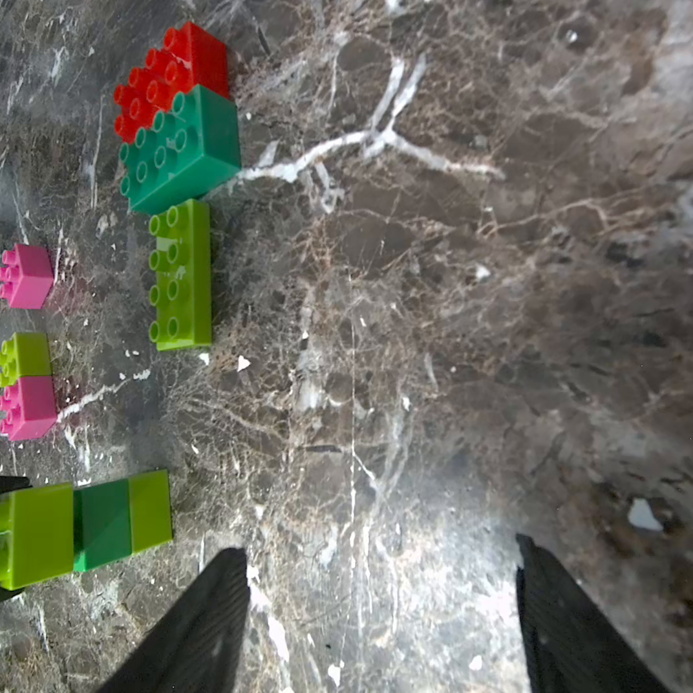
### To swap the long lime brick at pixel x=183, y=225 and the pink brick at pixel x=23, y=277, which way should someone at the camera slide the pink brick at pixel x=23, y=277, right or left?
Right.

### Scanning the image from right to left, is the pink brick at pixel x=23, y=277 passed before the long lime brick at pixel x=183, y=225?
No.

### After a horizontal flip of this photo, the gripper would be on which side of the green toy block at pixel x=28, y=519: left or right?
Left.

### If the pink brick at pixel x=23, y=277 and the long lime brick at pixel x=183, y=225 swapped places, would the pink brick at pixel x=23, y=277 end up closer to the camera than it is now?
Yes.

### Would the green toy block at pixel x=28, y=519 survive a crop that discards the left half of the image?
No.

